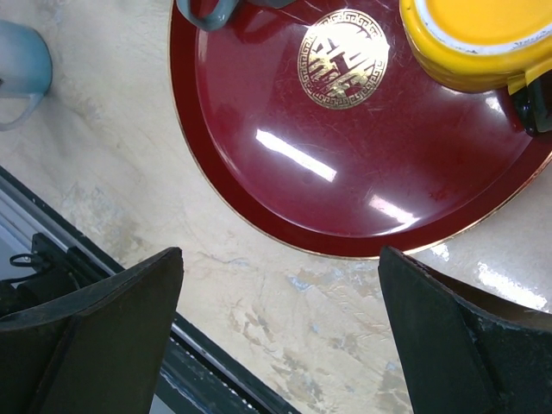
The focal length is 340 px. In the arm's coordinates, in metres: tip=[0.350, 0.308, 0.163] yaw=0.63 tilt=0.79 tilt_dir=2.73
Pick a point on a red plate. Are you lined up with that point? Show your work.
Red plate: pixel (346, 154)
Where the gripper would land, going straight down: (362, 200)
Offset right in the image ≈ -0.014 m
Offset up in the image ≈ 0.036 m
Image right, in the arm's axes = (cos(yaw), sin(yaw)) = (cos(0.63), sin(0.63)) = (0.808, 0.589)
Image up, in the arm's axes = (-sin(yaw), cos(yaw)) = (-0.589, 0.808)
Move = offset right × image right + offset up × image up = -0.014 × (0.808, 0.589) + 0.036 × (-0.589, 0.808) = (-0.033, 0.021) m
Goal = tip + move = (0.350, 0.308) + (-0.033, 0.021) = (0.317, 0.329) m
Length of the move = √((-0.033)² + 0.021²) = 0.039 m
Lined up (within 0.02 m)? 0.039 ≥ 0.02, so no
